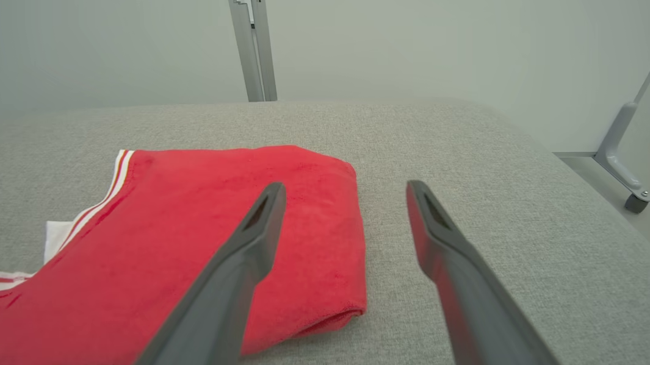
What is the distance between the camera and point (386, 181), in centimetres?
About 29.1 centimetres.
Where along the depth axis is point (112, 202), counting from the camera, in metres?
The depth is 0.232 metres.
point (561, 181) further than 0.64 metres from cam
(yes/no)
no
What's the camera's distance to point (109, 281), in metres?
0.176 metres, roughly.
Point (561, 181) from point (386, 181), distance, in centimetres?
They're about 18.9 centimetres apart.
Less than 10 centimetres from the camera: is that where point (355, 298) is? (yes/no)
no
